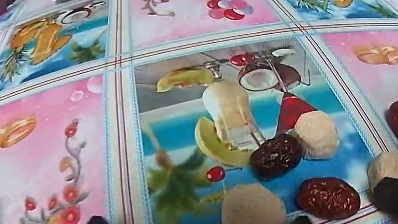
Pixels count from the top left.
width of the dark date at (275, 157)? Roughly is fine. Approximately 2 cm.
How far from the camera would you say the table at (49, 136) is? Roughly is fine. Approximately 17 cm.
